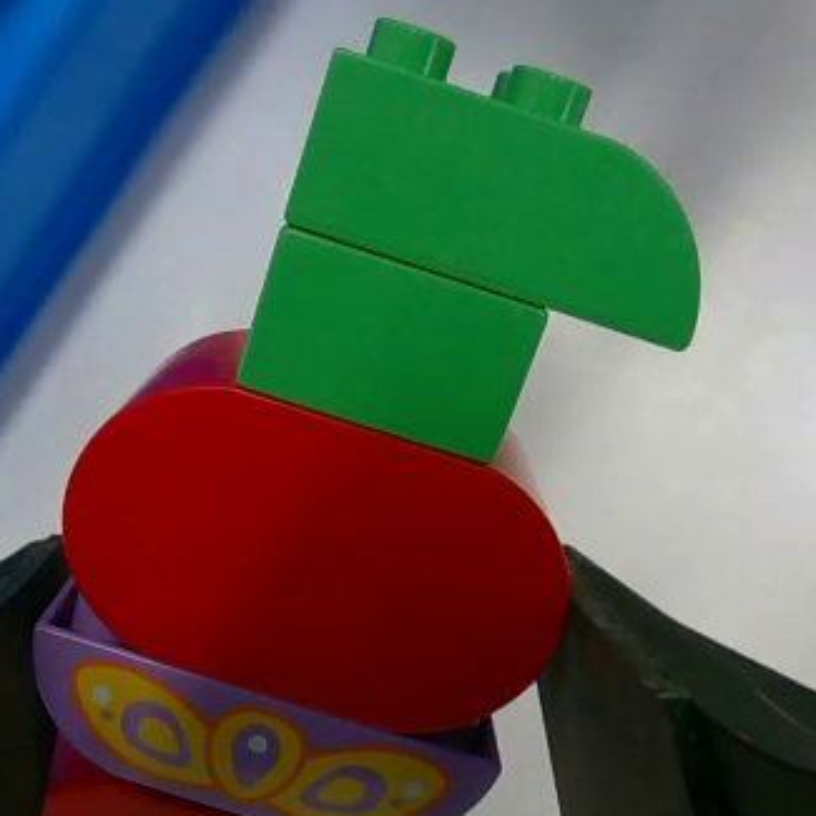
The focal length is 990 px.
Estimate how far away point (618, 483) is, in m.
0.267
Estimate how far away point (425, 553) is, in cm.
11.7
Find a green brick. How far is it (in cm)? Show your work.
Position in the image: (377, 342)
Edge pixels: (259, 304), (520, 387)
Apparent span = √((520 − 259)² + (387 − 304)²) = 274 px
Real span ≈ 3.1 cm
Depth = focal length × real span ÷ apparent span = 990 × 3.1 ÷ 274 = 11.2 cm
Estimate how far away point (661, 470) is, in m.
0.265
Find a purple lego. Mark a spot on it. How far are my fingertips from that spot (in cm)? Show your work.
Where the fingertips would meet: pixel (301, 560), depth ≈ 14.9 cm
Purple lego: pixel (189, 736), depth ≈ 12.7 cm
Forward = object depth − fingertip depth = 12.7 − 14.9 = -2.2 cm
Right of the fingertips ≈ -1.4 cm
Down from the fingertips ≈ 2.0 cm
Distance = √(forward² + right² + down²) = √((-2.2)² + (-1.4)² + 2.0²) = 3.3 cm
